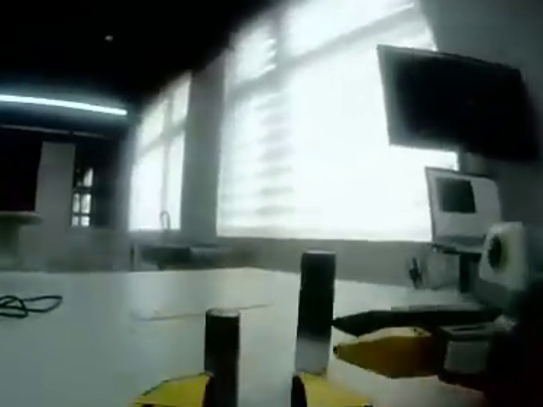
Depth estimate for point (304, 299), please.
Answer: 1.0 ft
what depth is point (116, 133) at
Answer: 13.9 ft
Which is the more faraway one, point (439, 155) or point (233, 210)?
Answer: Point (233, 210)
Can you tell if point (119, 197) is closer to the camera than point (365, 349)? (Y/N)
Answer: N
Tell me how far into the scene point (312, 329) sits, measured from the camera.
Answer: 0.9 ft
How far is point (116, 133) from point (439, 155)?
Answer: 14.5 ft
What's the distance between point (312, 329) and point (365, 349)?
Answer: 0.4 ft
